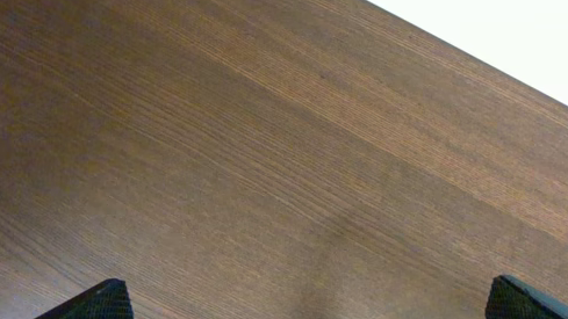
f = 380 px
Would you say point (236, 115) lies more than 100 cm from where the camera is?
no
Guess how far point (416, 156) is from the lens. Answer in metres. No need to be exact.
0.41
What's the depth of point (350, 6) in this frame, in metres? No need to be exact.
0.44
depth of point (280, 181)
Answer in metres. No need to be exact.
0.40
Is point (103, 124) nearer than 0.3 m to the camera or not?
no
